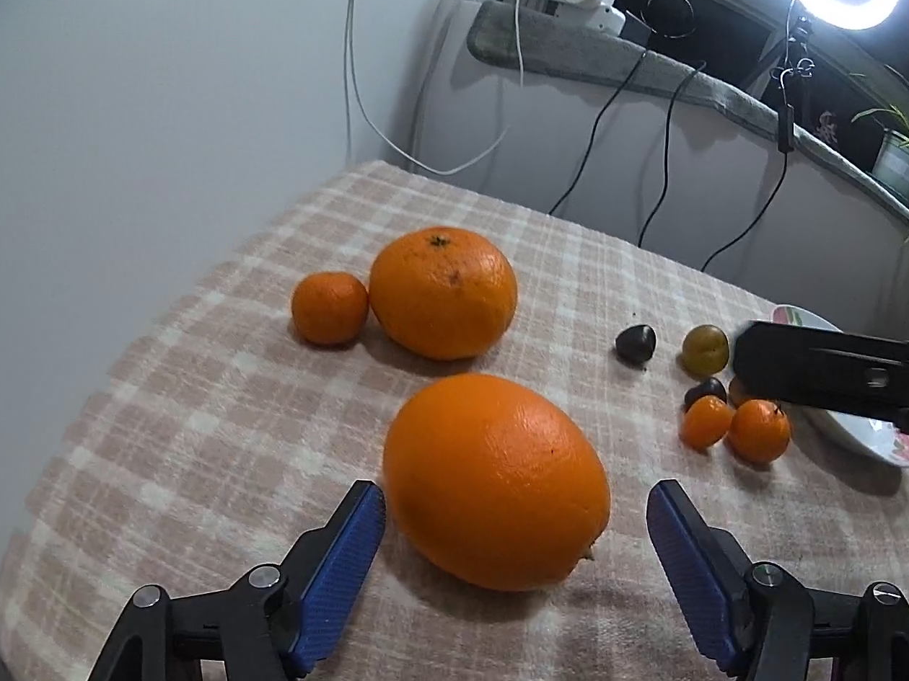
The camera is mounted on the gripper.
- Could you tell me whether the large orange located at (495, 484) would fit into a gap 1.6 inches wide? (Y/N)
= N.
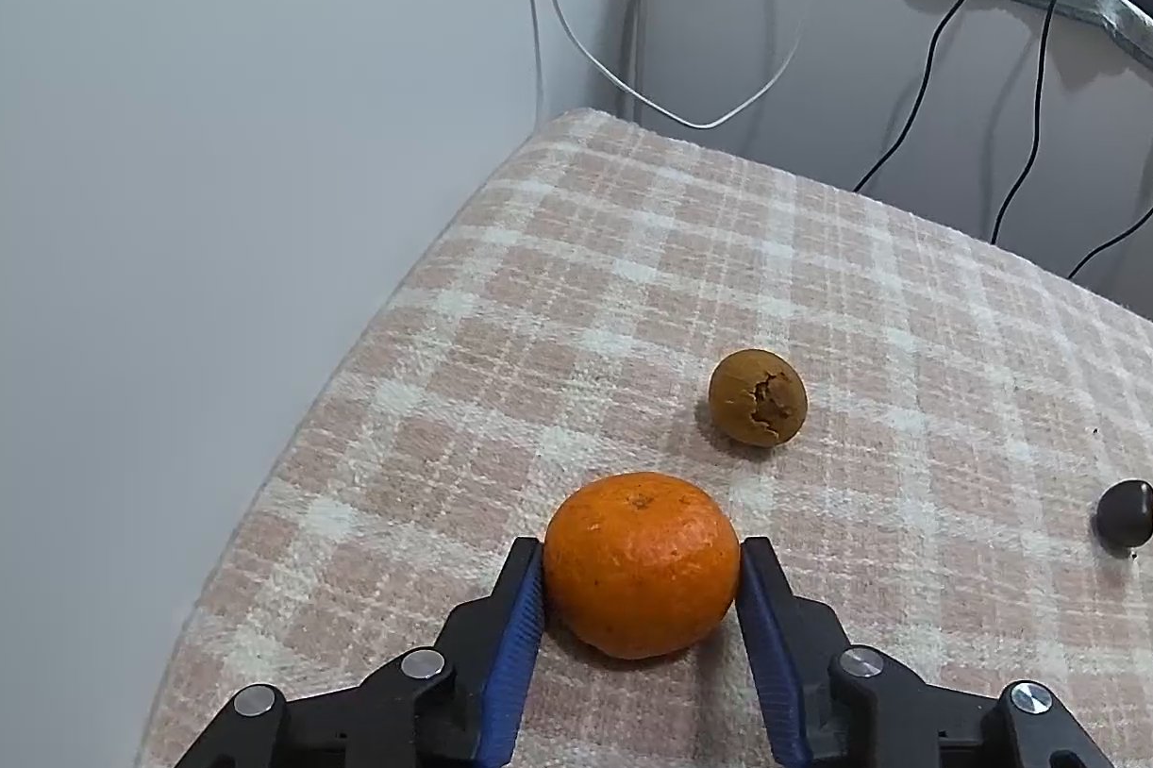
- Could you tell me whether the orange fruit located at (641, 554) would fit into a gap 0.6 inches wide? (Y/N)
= N.
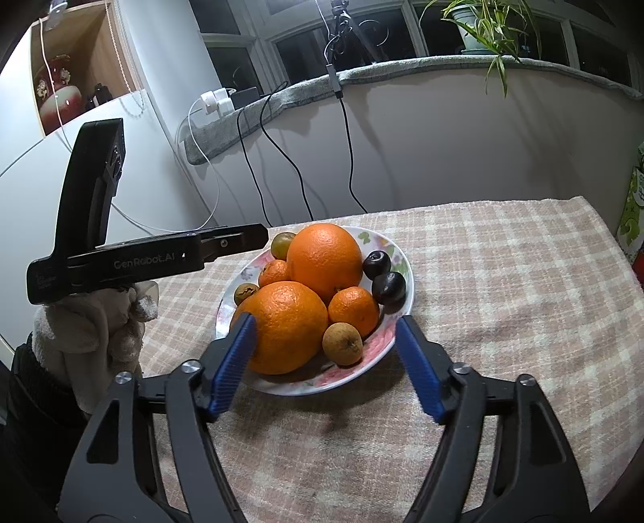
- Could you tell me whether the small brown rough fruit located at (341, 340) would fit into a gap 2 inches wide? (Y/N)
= Y.
